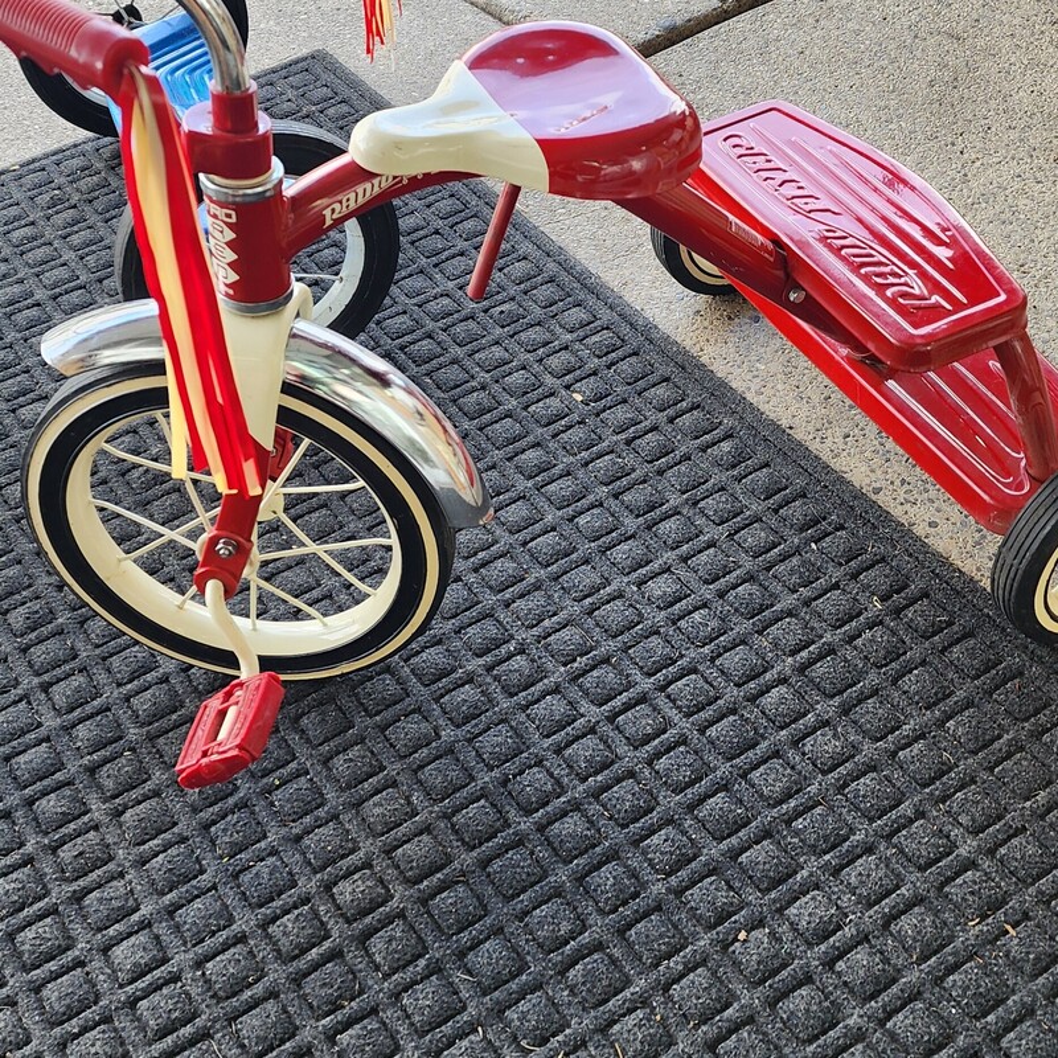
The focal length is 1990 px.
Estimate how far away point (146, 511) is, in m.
1.509
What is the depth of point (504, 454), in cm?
155.6
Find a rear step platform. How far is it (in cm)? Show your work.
Location: (864, 237)
Endpoints: (721, 118), (993, 343)
Size in the image = sqrt((993 - 721)^2 + (343 - 118)^2) = 353 px
True size: about 24.9 cm
Depth = focal length * true size / size in the image = 1990 * 24.9 / 353 = 140.4 cm
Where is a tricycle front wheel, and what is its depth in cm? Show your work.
Location: (304, 544)
Endpoints: (23, 468), (443, 587)
Size in the image = sqrt((443 - 23)^2 + (587 - 468)^2) = 437 px
True size: about 30.2 cm
Depth = focal length * true size / size in the image = 1990 * 30.2 / 437 = 137.5 cm
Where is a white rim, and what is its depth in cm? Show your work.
Location: (332, 279)
Endpoints: (283, 181), (349, 300)
Size in the image = sqrt((349 - 283)^2 + (300 - 181)^2) = 136 px
True size: about 10.9 cm
Depth = focal length * true size / size in the image = 1990 * 10.9 / 136 = 159.5 cm
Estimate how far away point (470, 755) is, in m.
1.370
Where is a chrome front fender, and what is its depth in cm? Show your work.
Location: (315, 373)
Endpoints: (65, 322), (486, 488)
Size in the image = sqrt((486 - 65)^2 + (488 - 322)^2) = 453 px
True size: about 27.9 cm
Depth = focal length * true size / size in the image = 1990 * 27.9 / 453 = 122.6 cm
